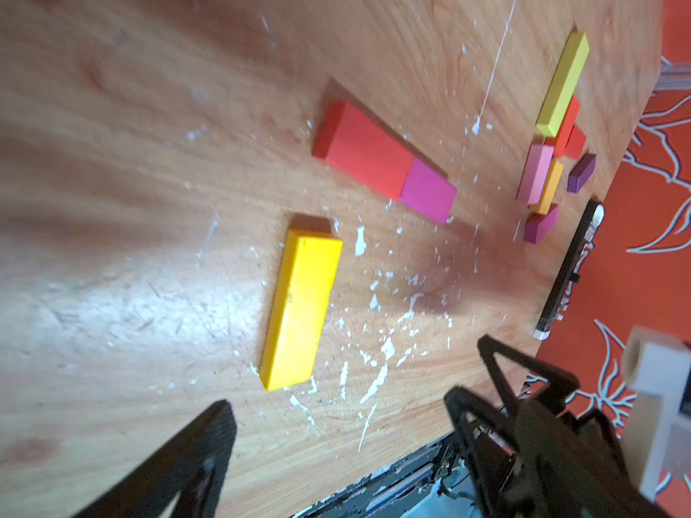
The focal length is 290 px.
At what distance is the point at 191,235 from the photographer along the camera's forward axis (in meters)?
0.138

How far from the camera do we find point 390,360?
0.885ft

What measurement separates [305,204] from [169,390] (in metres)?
0.112

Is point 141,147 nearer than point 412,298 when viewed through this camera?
Yes

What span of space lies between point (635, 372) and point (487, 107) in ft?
0.661

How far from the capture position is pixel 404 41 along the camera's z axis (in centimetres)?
16.5

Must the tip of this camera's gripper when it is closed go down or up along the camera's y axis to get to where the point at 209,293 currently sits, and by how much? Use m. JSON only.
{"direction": "up", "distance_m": 0.032}

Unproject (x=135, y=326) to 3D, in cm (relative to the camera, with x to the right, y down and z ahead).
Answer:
(-9.1, 2.7, 13.8)

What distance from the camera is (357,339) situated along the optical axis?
0.757ft

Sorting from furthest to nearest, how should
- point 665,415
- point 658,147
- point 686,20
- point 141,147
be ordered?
point 658,147
point 686,20
point 665,415
point 141,147

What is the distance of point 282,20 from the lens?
12.8cm

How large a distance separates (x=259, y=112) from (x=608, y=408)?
83.4 cm

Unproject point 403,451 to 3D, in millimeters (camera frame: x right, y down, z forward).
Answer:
(72, 220, 355)

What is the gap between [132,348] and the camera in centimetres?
14.0

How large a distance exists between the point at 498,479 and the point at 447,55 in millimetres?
257

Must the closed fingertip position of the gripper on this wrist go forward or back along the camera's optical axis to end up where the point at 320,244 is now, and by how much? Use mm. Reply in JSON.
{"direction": "forward", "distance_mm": 66}

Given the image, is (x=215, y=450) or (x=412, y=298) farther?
(x=412, y=298)

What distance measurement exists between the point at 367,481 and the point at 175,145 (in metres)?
0.355

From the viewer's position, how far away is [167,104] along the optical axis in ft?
0.385

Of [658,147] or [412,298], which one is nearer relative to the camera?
[412,298]

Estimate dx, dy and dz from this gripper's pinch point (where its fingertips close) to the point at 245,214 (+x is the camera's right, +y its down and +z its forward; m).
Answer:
(-0.058, -0.069, 0.052)

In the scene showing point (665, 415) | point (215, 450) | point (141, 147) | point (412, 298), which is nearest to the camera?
point (215, 450)

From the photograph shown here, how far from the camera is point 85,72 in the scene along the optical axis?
4.06 inches

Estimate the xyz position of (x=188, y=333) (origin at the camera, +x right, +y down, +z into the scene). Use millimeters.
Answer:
(-76, 34, 153)

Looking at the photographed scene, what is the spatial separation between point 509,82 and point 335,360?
26.3cm

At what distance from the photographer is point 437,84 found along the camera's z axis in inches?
7.52

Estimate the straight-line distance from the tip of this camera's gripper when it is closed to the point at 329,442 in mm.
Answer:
188
